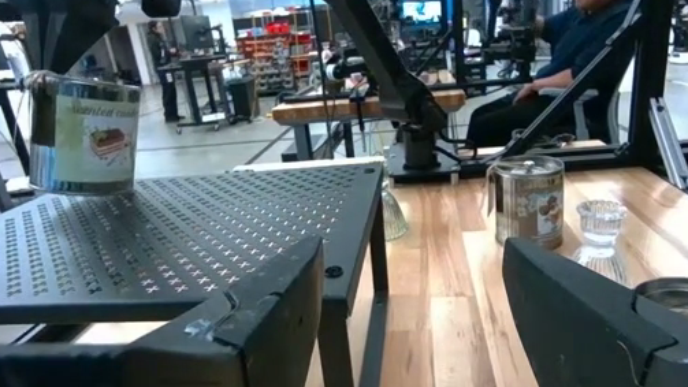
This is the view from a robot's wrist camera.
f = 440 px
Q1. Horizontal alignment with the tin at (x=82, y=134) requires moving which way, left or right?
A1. left

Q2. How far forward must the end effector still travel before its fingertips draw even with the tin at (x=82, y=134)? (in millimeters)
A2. 249mm

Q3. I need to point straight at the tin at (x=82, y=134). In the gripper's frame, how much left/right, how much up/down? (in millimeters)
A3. left by 249mm, down by 24mm

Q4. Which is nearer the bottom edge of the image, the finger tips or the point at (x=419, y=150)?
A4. the finger tips

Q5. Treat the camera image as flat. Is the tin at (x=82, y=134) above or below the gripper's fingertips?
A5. above

